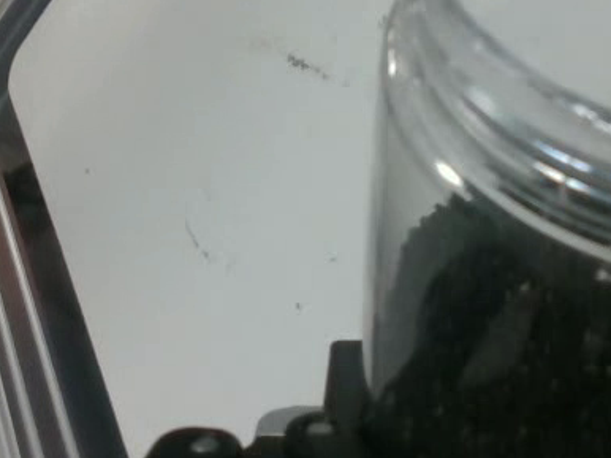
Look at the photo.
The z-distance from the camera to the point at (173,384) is 52.7 cm.
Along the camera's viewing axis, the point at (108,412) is 85.1 cm out.
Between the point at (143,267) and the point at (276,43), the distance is 15.4 cm.
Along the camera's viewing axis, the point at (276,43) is 53.9 cm out.
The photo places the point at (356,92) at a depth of 48.4 cm.
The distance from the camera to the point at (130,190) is 60.2 cm.
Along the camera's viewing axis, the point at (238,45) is 56.3 cm out.
